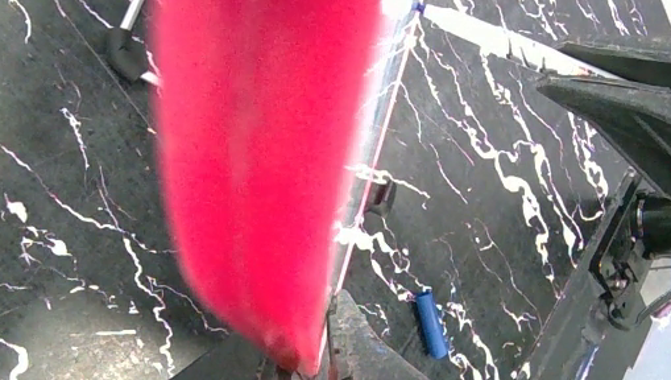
Prompt: Quick check: how far is the point at (498, 279) from the point at (379, 219)?
a: 12.5 cm
b: 8.1 cm
Response: a

Prompt: Compare the depth of the point at (379, 219) and the point at (562, 87). Which is farther?
a: the point at (379, 219)
b: the point at (562, 87)
Response: a

Prompt: Work out how far the point at (505, 242) is from the camera's viewpoint.
a: 68.1 cm
b: 42.9 cm
c: 108.1 cm
Response: b

Prompt: Give me the depth of the point at (541, 322).
a: 80.1 cm
b: 44.7 cm
Response: b

Prompt: Figure out whether the point at (33, 50) or the point at (359, 230) is nearer the camera.
a: the point at (359, 230)
b: the point at (33, 50)
Response: b

Prompt: depth of the point at (498, 279)
a: 76.5 cm
b: 41.9 cm
Response: b

